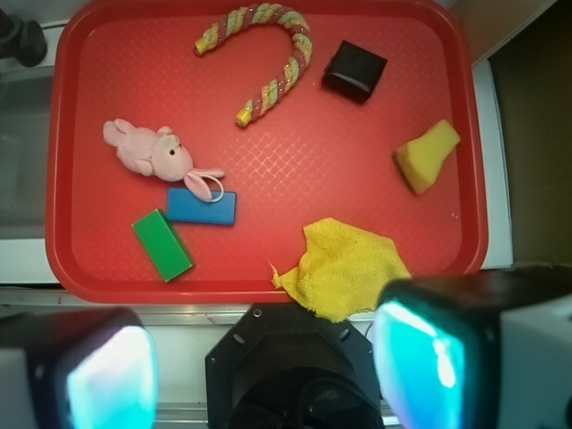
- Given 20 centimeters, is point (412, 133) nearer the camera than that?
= no
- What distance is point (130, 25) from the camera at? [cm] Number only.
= 31.4
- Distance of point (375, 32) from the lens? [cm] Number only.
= 33.0
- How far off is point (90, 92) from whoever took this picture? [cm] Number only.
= 30.5
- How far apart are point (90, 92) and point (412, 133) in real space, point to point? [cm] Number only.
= 34.4
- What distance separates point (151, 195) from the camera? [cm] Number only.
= 30.1
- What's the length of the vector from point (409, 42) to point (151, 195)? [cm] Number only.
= 32.0
